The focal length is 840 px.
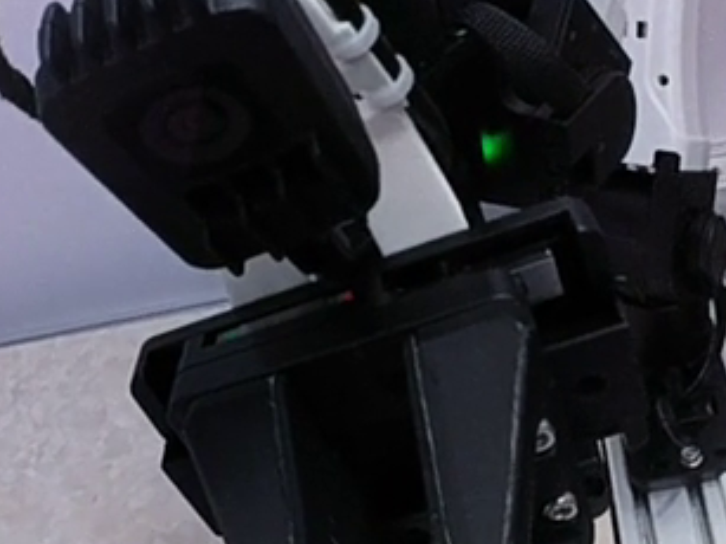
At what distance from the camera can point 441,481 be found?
124 mm

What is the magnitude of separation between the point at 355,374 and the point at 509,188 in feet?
0.467

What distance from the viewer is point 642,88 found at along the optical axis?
37.3cm

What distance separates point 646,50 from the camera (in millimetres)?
370

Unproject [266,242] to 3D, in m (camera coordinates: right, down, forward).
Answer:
(-0.015, -0.005, 0.127)

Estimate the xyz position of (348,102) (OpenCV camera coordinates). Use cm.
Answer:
(-0.2, -2.5, 12.1)

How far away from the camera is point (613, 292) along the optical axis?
159 millimetres

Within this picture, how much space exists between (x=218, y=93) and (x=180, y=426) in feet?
0.237

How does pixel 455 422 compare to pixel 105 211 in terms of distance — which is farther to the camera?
pixel 105 211

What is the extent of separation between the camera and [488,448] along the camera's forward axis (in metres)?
0.124

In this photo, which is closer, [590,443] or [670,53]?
[590,443]

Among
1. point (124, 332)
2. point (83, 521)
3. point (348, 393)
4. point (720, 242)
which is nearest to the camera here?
point (348, 393)

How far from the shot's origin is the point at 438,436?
128 mm

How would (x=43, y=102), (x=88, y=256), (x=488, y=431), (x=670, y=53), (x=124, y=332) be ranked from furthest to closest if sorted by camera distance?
(x=88, y=256) → (x=124, y=332) → (x=670, y=53) → (x=488, y=431) → (x=43, y=102)

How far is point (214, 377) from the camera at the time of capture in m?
0.153

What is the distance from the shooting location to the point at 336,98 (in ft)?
0.374

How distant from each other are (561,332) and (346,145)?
0.064 metres

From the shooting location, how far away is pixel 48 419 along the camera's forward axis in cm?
62.2

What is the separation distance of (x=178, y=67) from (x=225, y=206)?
28mm

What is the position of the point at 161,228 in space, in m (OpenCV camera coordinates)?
(-0.030, -0.007, 0.124)

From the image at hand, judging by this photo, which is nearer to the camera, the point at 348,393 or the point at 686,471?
the point at 348,393

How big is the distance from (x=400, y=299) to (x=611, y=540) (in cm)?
31.7

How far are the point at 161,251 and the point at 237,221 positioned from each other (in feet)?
2.091
